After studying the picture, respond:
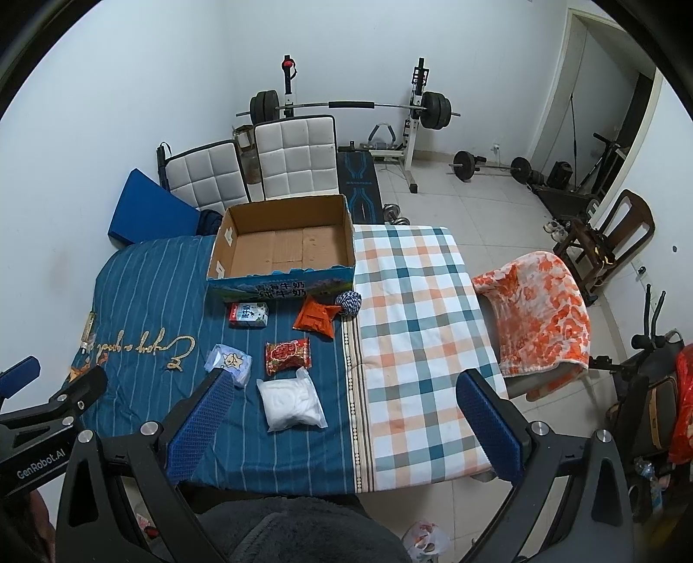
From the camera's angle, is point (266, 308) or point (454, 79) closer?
point (266, 308)

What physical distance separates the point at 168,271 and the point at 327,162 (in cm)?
93.4

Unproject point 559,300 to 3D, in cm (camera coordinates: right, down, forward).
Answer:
(57.6, 1.9, 54.6)

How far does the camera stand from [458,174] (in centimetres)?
221.4

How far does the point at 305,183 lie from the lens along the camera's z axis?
1.311 metres

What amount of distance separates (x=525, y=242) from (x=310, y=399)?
2124 millimetres

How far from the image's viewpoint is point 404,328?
0.595 meters

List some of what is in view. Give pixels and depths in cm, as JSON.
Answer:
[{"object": "orange floral blanket", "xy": [542, 312], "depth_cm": 60.2}, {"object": "white bag", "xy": [290, 405], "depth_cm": 45.6}, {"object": "open empty cardboard box", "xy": [286, 247], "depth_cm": 72.3}, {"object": "checked cloth", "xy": [416, 325], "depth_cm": 59.9}]

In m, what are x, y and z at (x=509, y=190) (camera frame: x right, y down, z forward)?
(1.670, -1.048, 2.203)

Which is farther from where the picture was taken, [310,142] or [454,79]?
[454,79]

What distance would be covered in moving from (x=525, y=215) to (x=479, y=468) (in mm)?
2384

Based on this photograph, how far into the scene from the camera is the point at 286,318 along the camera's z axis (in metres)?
0.609

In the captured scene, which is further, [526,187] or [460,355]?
[526,187]

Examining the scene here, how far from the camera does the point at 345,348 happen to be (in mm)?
572

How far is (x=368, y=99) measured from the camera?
1.813 m

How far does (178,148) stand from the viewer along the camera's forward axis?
3.421ft

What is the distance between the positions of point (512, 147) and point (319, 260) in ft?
9.181

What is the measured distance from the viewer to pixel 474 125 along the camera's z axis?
6.549 ft
